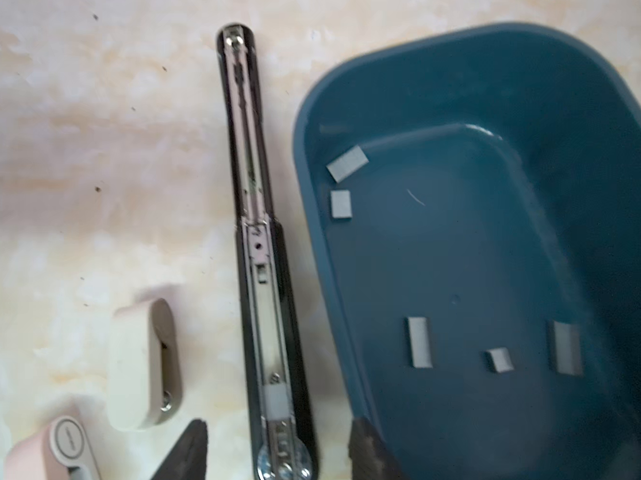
In screen terms, is the dark blue tub at [586, 118] up or down from the stapler?
up
To close up the space between the gripper and the staples, which way should the gripper move sideways?
right
In terms of the image's left and right, which way does the stapler go to reach the dark blue tub at [586, 118]?
right
Picture-wise, does getting the staples to the dark blue tub at [586, 118] require moving it down or up?
up
